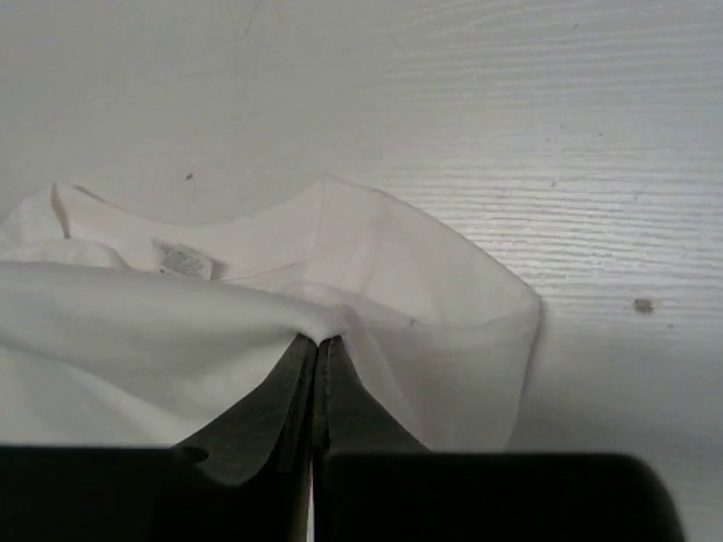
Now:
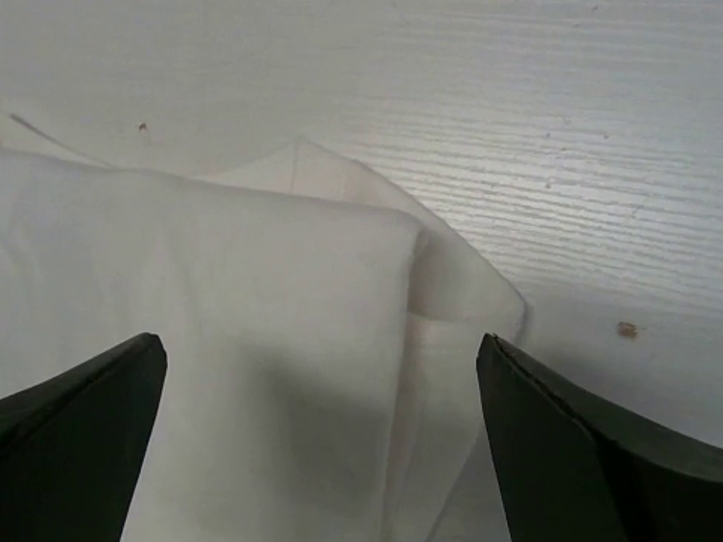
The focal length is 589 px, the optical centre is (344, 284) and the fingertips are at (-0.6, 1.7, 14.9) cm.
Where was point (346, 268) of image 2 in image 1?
[377, 287]
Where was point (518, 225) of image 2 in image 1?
[531, 222]
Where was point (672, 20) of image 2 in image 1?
[647, 26]
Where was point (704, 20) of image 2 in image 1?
[675, 23]
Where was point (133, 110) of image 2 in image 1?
[180, 164]
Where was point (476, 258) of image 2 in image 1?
[495, 259]
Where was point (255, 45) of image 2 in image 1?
[281, 95]
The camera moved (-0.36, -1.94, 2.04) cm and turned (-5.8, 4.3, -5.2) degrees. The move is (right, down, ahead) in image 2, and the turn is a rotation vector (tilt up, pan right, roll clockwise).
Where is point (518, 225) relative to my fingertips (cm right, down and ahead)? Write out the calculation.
Same point in image 1: (531, 222)
Lens distortion: small
Corrected for the turn = (531, 222) rotated by (5.8, -4.3, 5.2) degrees = (493, 178)
Parallax in y = 178 − 225 = -47 px
Pixels from centre = 178 − 284 = -106 px
Depth = (focal length × move down − pixels from centre × move ahead) ÷ parallax = (589 × (-1.94) − (-106) × 2.04) ÷ (-47) = (-1142.66 − (-216.24)) ÷ (-47) = -926.42 ÷ (-47) = 19.7 cm
Right of the camera = (x − centre x) × depth ÷ focal length = (518 − 344) × 19.7 ÷ 589 = 5.8 cm
Down from the camera = (y − centre y) × depth ÷ focal length = (225 − 284) × 19.7 ÷ 589 = -2.0 cm
Offset = (right, down, depth) − fingertips = (5.8, -2.0, 19.7) − (-0.6, 1.7, 14.9) = (6.4, -3.7, 4.8) cm
Between the fingers? no
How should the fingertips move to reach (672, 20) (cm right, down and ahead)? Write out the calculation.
Same point in image 1: (647, 26)
Lens distortion: small
Corrected for the turn = (647, 26) rotated by (5.8, -4.3, 5.2) degrees = (631, -10)
Parallax in x = 631 − 672 = -41 px
Pixels from centre = 631 − 344 = 287 px
Depth = (focal length × move right − pixels from centre × move ahead) ÷ parallax = (589 × (-0.36) − 287 × 2.04) ÷ (-41) = (-212.04 − 585.48) ÷ (-41) = -797.52 ÷ (-41) = 19.5 cm
Right of the camera ≈ 11.1 cm
Down from the camera ≈ -8.8 cm
Offset = (right, down, depth) − fingertips = (11.1, -8.8, 19.5) − (-0.6, 1.7, 14.9) = (11.7, -10.5, 4.6) cm
Between the fingers? no
